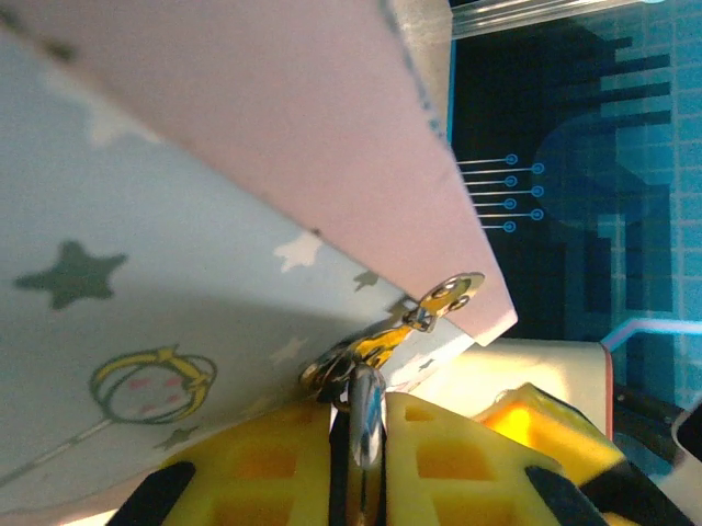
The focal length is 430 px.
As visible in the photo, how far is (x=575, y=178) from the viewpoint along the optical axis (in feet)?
2.055

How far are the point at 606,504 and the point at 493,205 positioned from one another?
0.556 metres

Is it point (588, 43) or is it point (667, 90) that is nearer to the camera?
point (667, 90)

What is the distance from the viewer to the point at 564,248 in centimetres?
61.6

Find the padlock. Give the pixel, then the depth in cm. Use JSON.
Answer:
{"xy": [366, 397], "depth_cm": 6.7}

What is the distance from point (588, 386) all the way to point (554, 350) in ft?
0.156

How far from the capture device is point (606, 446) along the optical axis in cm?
15.0

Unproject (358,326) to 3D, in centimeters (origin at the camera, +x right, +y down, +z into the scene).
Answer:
(0.1, 1.1, 7.5)

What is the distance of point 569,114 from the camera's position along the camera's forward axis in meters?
0.645

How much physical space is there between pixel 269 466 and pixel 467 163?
2.273 feet

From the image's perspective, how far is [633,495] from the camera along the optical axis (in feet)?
0.518

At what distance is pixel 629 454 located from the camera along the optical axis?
52.7 centimetres

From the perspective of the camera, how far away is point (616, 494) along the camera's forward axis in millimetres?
161

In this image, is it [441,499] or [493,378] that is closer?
[441,499]

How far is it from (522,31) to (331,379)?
2.591 ft

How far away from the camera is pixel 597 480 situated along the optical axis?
15.7 cm

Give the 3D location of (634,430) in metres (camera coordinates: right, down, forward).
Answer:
(0.305, 0.181, 0.454)
